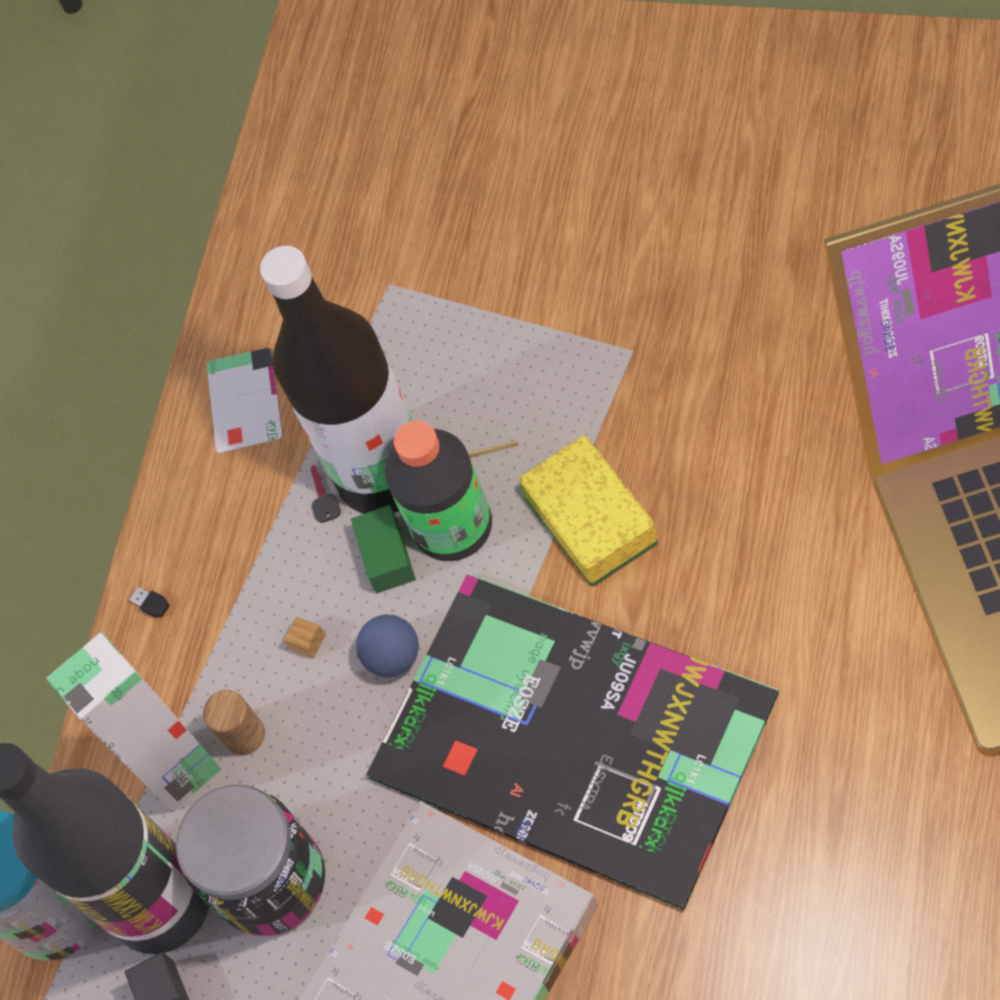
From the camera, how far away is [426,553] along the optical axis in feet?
5.238

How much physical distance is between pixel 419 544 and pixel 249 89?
1373 millimetres

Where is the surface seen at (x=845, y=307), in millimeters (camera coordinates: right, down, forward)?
(240, -133, 1460)

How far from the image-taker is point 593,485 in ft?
5.125

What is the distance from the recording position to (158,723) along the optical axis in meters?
1.441

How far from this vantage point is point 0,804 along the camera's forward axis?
2407mm

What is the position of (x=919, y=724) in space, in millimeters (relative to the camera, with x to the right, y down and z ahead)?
(295, 158, 1479)

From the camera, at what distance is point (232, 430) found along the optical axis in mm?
1678

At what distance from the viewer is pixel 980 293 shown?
1.471 metres

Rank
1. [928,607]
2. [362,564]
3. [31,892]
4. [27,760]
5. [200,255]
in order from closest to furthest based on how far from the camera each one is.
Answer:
[27,760]
[31,892]
[928,607]
[362,564]
[200,255]

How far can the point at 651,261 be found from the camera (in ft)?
5.520

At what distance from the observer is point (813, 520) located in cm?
156.0

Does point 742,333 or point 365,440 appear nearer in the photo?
point 365,440

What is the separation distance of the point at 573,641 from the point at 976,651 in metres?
0.287

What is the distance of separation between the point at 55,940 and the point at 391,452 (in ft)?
1.367

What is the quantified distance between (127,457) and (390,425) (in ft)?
3.684

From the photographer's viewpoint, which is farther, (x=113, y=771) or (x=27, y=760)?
(x=113, y=771)
